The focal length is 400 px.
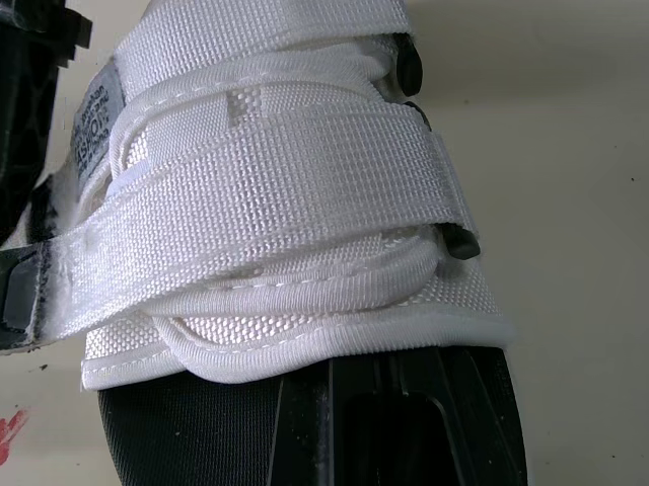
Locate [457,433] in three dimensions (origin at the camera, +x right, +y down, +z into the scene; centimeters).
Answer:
(1.9, 2.7, 5.6)

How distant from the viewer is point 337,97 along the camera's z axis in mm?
74

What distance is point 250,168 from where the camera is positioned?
6.6cm

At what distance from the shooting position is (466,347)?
6.8cm

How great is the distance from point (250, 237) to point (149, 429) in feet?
0.186

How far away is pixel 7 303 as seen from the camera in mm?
81

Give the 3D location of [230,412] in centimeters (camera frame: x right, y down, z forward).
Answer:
(-2.0, 3.5, 8.2)

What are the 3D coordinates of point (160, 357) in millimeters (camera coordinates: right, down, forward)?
(-33, 23, 78)

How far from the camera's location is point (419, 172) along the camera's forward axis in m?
0.069

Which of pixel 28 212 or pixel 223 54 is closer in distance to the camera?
pixel 223 54

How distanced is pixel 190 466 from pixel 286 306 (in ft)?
0.146

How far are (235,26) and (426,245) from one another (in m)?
0.055

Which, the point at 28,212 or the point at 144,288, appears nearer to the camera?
the point at 144,288

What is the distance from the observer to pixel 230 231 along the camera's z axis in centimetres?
6.4

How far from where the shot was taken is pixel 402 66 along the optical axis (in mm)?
95

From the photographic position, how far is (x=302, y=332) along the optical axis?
0.064 meters

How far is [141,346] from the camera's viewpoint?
0.080 metres

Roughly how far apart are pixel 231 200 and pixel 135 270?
0.024 m

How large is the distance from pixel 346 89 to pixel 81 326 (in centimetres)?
7.0
